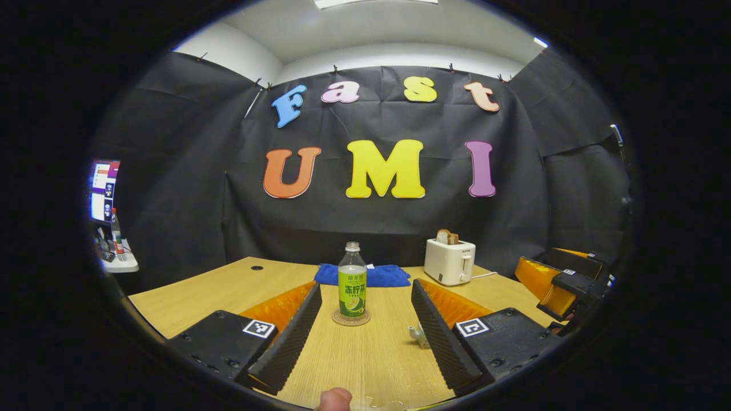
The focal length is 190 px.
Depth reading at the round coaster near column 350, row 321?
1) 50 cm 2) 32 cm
2
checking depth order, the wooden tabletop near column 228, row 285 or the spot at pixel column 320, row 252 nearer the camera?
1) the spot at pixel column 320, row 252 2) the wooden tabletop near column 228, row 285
2
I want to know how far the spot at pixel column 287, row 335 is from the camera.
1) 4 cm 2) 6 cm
2
